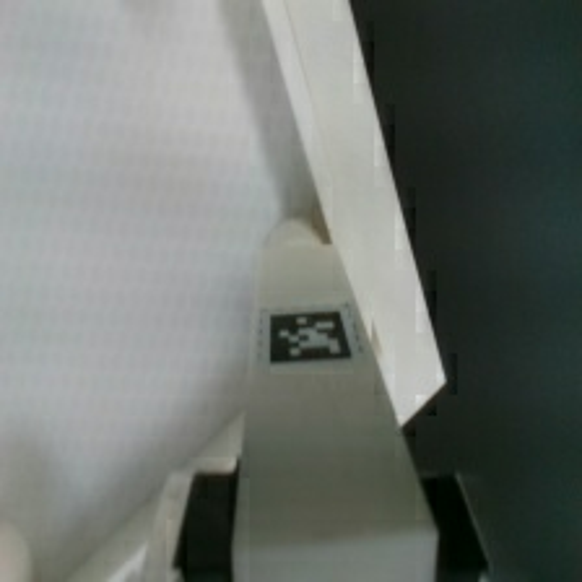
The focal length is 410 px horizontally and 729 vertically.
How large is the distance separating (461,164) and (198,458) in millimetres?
144

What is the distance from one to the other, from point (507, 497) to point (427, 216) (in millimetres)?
97

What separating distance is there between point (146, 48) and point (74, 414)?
10.0cm

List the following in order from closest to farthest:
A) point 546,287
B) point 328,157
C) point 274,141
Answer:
1. point 328,157
2. point 274,141
3. point 546,287

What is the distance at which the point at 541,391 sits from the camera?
208mm

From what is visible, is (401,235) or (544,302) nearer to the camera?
(401,235)

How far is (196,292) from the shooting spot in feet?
0.612

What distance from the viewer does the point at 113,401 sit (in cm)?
19.1

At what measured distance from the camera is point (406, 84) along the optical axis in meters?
0.182

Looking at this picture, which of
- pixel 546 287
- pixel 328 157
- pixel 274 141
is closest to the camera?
pixel 328 157

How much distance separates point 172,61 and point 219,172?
32mm

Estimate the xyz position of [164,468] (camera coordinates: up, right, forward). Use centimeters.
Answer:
(-4.9, -6.3, 19.8)

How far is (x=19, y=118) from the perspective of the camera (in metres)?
0.172

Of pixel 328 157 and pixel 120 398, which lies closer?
pixel 328 157

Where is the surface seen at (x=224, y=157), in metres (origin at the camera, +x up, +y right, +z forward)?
(0.032, -0.031, 0.179)

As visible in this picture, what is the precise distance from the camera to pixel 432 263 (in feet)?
0.636

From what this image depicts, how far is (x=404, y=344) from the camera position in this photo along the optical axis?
169 millimetres

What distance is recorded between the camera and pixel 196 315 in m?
0.188

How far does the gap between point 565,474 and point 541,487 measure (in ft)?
0.043

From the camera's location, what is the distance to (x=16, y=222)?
178 mm

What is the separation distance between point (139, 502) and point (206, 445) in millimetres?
37

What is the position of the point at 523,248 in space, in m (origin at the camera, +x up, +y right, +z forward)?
(0.010, 0.109, 0.196)
